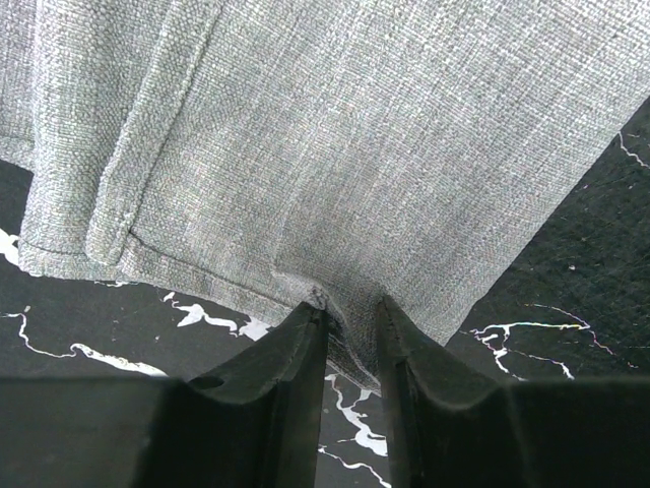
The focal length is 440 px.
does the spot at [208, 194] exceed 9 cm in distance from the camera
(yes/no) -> Yes.
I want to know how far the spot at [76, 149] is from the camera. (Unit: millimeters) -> 122 mm.
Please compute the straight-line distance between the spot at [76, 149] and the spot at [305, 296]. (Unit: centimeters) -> 8 cm.
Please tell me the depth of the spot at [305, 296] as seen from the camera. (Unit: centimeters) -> 15 cm.
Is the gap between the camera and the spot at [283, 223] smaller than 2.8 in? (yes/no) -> No.
